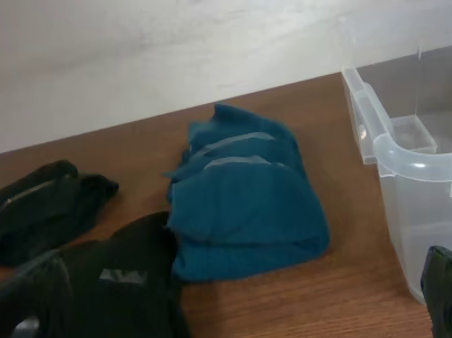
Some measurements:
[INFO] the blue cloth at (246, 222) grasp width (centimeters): 11.6
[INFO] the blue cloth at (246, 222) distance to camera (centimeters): 27.6
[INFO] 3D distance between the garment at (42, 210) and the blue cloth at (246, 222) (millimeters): 249
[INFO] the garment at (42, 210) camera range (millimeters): 390
